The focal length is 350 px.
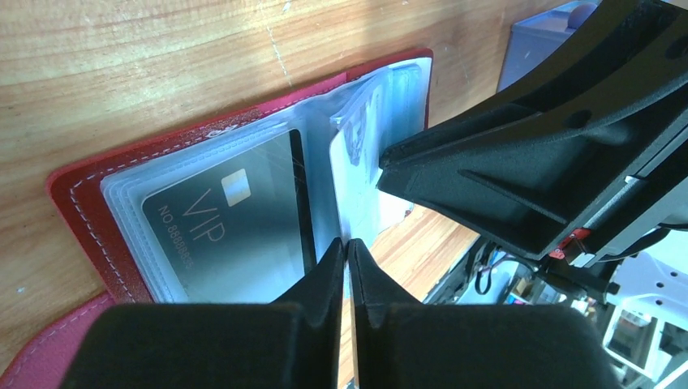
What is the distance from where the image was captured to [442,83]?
20.4 centimetres

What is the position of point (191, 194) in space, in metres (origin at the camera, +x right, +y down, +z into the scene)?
(-0.047, -0.001, 0.103)

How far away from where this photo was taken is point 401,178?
15.6 centimetres

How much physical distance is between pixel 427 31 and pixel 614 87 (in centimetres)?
8.5

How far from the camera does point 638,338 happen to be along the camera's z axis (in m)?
4.293

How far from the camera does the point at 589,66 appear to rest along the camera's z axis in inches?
5.52

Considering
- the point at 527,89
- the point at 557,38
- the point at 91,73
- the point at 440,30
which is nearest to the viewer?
the point at 91,73

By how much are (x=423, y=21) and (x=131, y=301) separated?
16.4 centimetres

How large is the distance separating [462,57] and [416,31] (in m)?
0.058

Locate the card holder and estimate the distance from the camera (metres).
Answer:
[74, 190], 0.084 metres

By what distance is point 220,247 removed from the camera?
0.117 meters

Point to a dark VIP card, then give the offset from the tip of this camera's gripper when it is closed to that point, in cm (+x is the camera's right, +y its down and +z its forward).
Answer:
(227,214), offset (-4.0, -1.3, -3.5)

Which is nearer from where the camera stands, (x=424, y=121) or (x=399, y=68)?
(x=399, y=68)

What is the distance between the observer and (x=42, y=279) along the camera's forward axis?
8.9 centimetres

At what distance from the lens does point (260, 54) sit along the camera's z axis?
108 millimetres

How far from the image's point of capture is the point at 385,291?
0.286ft

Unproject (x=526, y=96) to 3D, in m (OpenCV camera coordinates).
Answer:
(0.076, -0.044, 0.149)

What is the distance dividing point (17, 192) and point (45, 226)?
0.035 ft

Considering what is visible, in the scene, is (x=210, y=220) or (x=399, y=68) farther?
(x=399, y=68)
